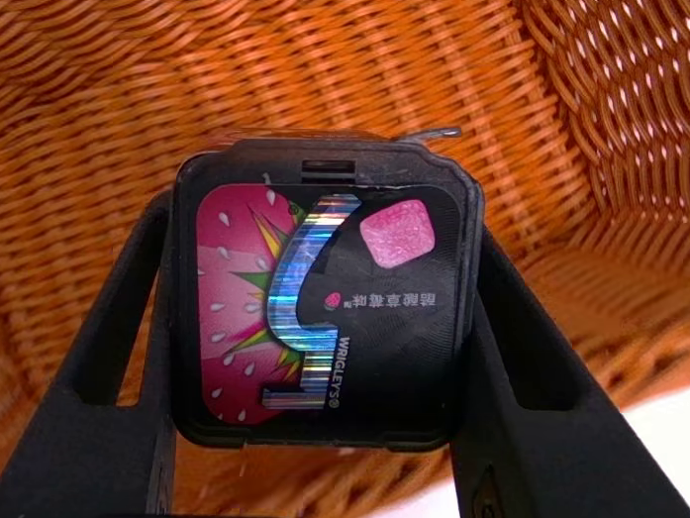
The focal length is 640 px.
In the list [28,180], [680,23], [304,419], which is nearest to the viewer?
[304,419]

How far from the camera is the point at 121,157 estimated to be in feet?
0.81

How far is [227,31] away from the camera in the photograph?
0.25 meters

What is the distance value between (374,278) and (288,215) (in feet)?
0.05

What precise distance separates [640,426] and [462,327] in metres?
0.18

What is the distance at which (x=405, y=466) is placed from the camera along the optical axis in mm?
168

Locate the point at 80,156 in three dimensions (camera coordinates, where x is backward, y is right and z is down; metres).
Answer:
(-0.245, -0.107, -0.041)

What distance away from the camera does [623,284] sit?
209mm

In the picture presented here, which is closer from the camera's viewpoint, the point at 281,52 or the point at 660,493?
the point at 660,493

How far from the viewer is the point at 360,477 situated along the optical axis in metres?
0.17

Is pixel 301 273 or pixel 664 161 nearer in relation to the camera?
pixel 301 273

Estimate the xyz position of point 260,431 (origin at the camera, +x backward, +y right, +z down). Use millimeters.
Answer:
(-102, -14, 27)

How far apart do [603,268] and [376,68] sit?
0.11 meters

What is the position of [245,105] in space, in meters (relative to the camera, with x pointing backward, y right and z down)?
(-0.251, -0.040, -0.061)

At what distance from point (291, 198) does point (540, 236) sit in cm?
17.8

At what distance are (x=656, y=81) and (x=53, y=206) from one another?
0.721 ft

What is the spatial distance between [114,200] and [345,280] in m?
0.17

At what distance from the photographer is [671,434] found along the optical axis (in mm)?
254

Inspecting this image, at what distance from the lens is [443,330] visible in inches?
4.03

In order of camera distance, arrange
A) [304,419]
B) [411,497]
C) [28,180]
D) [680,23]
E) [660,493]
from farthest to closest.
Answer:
[28,180]
[680,23]
[411,497]
[304,419]
[660,493]

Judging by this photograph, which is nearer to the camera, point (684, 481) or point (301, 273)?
point (301, 273)

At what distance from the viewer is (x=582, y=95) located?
24.7 cm

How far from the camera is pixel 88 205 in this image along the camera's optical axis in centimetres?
24.4
